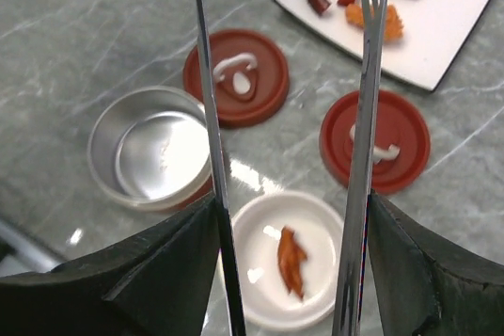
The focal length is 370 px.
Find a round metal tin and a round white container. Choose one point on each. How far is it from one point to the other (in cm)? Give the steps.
Round metal tin: at (149, 144), depth ≈ 37.6 cm
Round white container: at (322, 229), depth ≈ 35.3 cm
Gap across the image ≈ 19.4 cm
Depth gap = 37.6 - 35.3 = 2.3 cm
Distance = √(gap across the image² + depth gap²) = √(19.4² + 2.3²) = 19.5 cm
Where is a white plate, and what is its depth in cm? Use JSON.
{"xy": [449, 17], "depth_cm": 44.1}
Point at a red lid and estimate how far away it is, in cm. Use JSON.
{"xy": [402, 158], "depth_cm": 38.3}
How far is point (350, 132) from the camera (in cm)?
38.4
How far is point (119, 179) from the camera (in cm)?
35.7
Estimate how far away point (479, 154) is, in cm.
40.3
